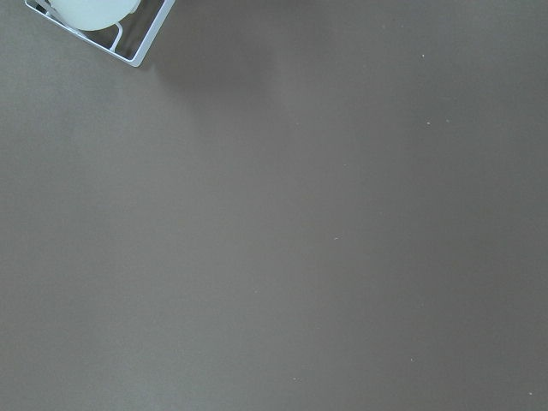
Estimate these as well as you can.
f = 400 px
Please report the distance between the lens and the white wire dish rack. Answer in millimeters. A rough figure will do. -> The depth is 398 mm.
